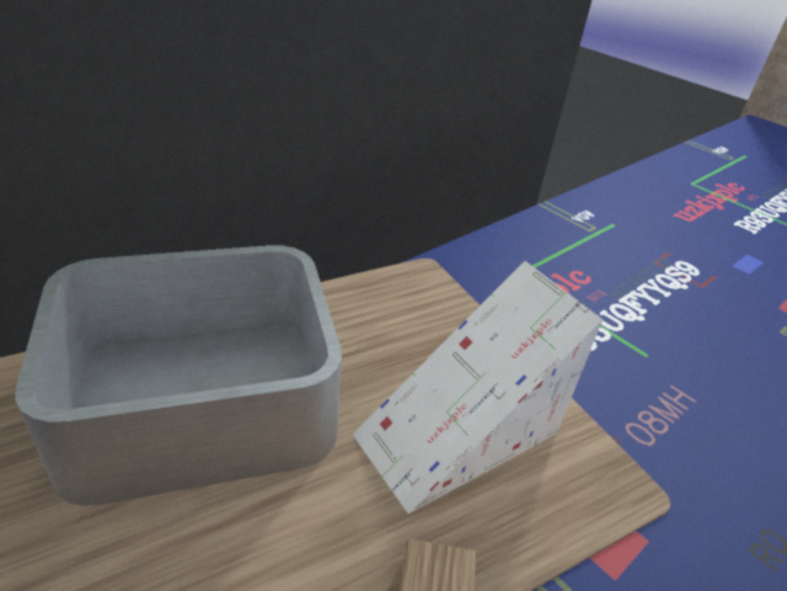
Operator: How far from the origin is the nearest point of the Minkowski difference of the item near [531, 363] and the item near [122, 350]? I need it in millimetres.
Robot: ~9 millimetres
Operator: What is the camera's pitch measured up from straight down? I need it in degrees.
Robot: ~53 deg
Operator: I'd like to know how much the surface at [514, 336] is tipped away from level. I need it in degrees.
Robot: ~40 deg
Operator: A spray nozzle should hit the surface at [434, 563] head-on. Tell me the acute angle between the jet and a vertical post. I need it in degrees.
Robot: ~0 deg
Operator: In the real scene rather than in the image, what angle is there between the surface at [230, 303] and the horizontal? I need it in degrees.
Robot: ~90 deg
